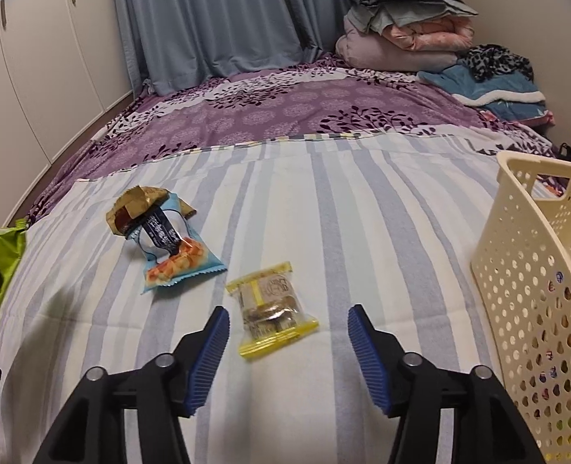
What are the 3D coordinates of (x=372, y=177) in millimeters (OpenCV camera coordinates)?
(111, -71, 307)

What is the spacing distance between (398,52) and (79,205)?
1303 mm

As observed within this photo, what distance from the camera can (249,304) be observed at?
18.1cm

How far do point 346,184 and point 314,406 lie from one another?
24.3cm

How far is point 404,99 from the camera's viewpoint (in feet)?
2.278

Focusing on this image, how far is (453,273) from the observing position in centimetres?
18.1

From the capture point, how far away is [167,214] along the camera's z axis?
0.760 ft

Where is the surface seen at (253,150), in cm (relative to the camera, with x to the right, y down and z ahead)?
(-7.0, -17.7, 52.9)

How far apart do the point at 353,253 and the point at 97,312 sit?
0.273 metres

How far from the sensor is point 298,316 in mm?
174

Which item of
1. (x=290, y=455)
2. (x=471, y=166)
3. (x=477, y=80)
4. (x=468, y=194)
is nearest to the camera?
(x=290, y=455)

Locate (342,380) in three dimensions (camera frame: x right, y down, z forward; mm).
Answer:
(37, 98, 144)

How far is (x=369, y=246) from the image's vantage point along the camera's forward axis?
0.220 metres

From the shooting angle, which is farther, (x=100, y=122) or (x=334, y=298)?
(x=100, y=122)

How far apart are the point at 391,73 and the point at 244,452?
1273 millimetres

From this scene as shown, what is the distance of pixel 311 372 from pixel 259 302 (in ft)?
0.205

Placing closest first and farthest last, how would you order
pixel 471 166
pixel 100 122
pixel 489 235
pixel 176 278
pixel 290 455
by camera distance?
1. pixel 290 455
2. pixel 489 235
3. pixel 176 278
4. pixel 471 166
5. pixel 100 122

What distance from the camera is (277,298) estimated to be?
0.588 ft

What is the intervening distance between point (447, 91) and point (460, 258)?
0.935 m

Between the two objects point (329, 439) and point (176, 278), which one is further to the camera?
point (176, 278)

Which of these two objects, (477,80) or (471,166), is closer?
(471,166)

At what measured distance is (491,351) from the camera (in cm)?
12.8

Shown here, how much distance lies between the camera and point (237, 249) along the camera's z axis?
24.3 centimetres
